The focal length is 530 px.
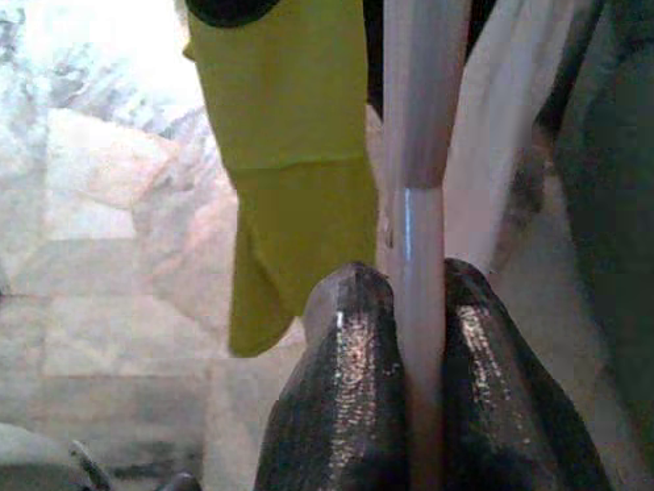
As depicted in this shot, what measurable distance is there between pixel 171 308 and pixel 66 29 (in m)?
0.85

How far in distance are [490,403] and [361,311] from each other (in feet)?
0.07

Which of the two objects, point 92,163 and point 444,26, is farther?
point 92,163

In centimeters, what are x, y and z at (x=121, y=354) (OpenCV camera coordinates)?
(-32.4, 17.4, 86.7)

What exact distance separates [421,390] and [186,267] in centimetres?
92.6

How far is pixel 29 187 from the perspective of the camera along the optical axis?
41.63 inches

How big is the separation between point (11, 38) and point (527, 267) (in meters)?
1.29

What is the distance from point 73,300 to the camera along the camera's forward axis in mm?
919

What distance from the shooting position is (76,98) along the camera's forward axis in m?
1.21

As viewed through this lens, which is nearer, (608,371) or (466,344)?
(466,344)

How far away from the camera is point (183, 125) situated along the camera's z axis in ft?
3.80

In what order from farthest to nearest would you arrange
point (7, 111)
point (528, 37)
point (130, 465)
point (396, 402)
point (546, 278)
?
point (7, 111), point (546, 278), point (130, 465), point (528, 37), point (396, 402)

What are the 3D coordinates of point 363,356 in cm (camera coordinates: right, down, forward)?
(0.5, 1.4, 6.5)

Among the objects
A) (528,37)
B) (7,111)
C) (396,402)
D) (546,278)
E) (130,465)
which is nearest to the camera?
(396,402)

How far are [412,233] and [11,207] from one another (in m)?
1.13

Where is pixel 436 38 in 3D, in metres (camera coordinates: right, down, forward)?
(0.013, -0.025, 0.063)

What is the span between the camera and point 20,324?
2.942ft

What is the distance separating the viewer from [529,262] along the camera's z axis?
95.2 cm

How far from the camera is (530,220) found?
100.2 cm

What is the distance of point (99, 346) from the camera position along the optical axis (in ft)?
2.87

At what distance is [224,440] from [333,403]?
2.616 feet

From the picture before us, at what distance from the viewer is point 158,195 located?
1.05 m
